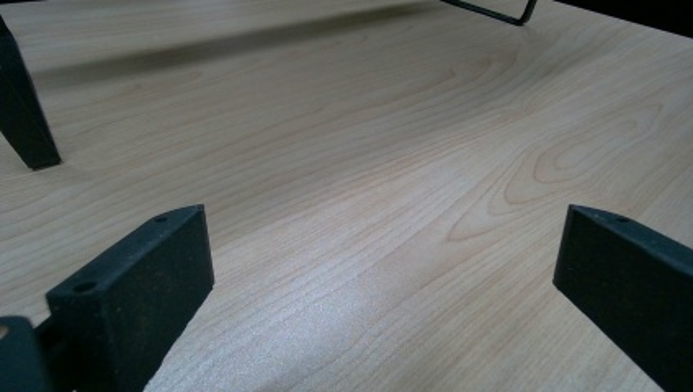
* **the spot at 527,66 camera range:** 24.0 centimetres
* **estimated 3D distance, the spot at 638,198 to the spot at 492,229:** 7.1 centimetres
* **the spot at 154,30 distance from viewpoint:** 23.7 centimetres
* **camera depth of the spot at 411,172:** 14.1 centimetres
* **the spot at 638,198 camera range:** 14.1 centimetres
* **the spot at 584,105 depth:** 20.2 centimetres
